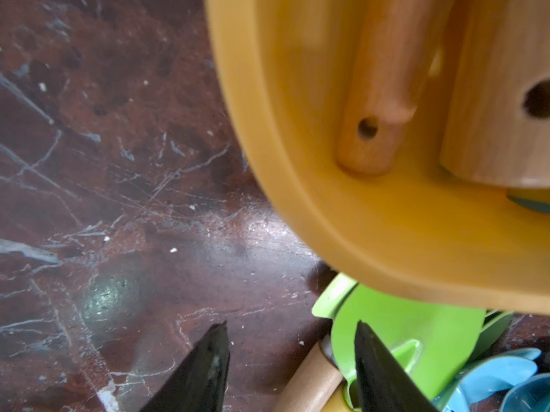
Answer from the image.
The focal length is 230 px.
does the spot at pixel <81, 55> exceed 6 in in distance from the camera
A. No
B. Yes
A
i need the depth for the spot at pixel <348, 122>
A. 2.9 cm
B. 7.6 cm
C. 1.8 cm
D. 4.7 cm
B
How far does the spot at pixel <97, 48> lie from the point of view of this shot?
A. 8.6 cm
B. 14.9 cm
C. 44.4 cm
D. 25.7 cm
A
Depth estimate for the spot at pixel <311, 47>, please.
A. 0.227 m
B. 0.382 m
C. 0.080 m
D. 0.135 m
C
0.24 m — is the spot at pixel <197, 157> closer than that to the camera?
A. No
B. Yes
B
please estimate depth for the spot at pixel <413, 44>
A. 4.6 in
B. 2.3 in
B
